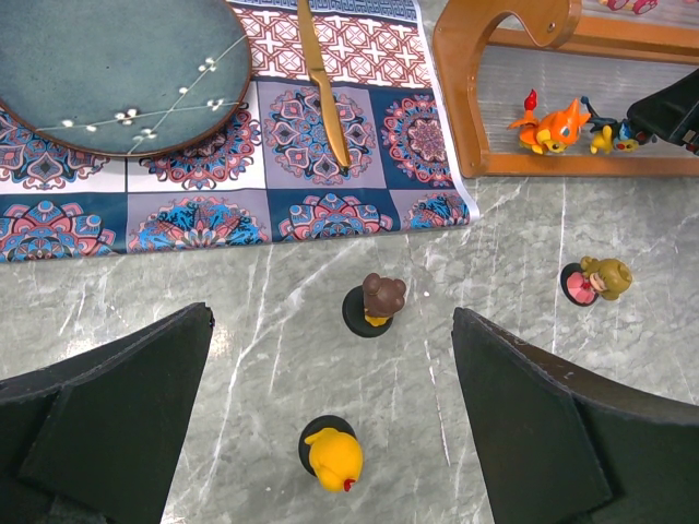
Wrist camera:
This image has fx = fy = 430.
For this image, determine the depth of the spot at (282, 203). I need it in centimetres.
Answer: Roughly 38 cm from the viewpoint.
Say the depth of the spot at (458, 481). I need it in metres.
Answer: The camera is 0.36 m from the spot at (458, 481).
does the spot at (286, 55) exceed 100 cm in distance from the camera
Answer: no
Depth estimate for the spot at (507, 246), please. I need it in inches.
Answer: Looks like 17 in.
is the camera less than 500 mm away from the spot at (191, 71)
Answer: yes
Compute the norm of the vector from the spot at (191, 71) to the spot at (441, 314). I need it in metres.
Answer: approx 0.32 m
